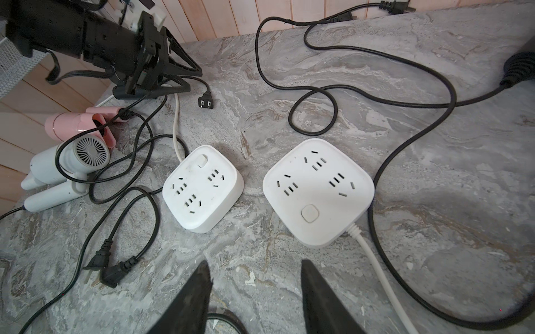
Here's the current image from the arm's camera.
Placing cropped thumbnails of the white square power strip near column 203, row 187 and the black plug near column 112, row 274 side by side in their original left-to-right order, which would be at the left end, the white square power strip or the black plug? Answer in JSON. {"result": "the black plug"}
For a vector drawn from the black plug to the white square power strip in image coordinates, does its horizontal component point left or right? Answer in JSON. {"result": "right"}
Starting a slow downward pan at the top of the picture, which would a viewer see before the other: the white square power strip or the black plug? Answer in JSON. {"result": "the white square power strip"}
